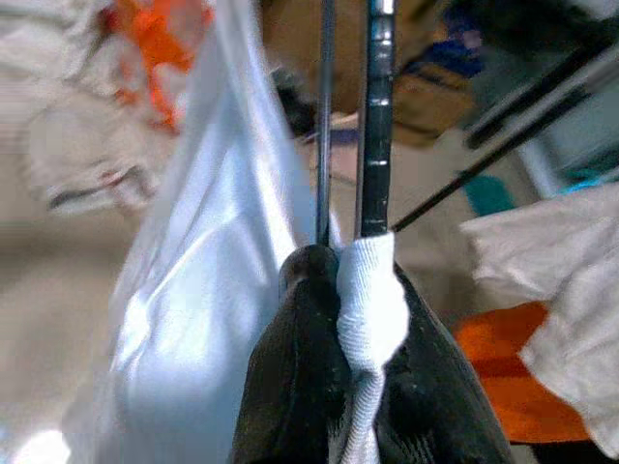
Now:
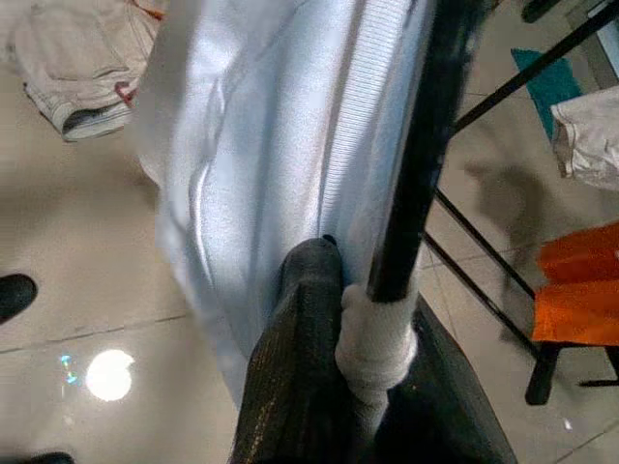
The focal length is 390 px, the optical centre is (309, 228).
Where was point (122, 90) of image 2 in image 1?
[107, 178]
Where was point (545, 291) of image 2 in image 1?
hidden
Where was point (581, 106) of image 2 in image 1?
[487, 224]
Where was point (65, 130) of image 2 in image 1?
[50, 207]
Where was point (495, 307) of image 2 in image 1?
hidden
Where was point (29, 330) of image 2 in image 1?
out of view
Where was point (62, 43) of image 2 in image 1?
[64, 138]
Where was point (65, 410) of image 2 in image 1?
out of view
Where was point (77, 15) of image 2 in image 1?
[83, 118]
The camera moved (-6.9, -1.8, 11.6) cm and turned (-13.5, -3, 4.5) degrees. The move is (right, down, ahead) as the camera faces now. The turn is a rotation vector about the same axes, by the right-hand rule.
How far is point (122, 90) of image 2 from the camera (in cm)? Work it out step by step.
Same point in image 1: (107, 178)
Lens distortion: small
Without the rotation = (107, 178) rotated by (13.5, 3, -4.5) degrees = (115, 99)
Disparity in y = 99 - 90 = 9 px, too small to triangulate
Estimated depth ~ 79.8 cm
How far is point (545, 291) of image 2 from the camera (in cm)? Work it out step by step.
Same point in image 1: hidden, so can't triangulate
Estimated depth ~ 88.4 cm
